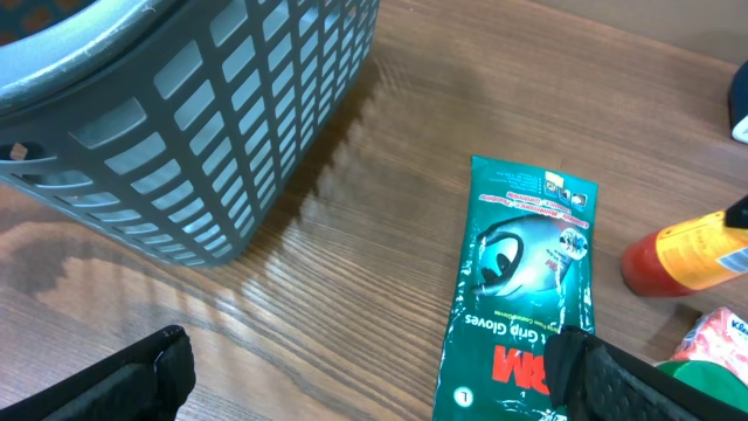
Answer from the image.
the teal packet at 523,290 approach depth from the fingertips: 21.6 cm
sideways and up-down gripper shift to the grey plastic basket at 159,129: Left by 9.4 cm and up by 3.2 cm
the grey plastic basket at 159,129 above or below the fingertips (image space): Above
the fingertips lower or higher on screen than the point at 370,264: Lower
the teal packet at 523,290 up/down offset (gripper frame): Down by 15.1 cm
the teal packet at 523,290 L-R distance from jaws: Right by 14.0 cm
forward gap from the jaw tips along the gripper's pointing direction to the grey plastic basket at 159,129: 9.3 cm
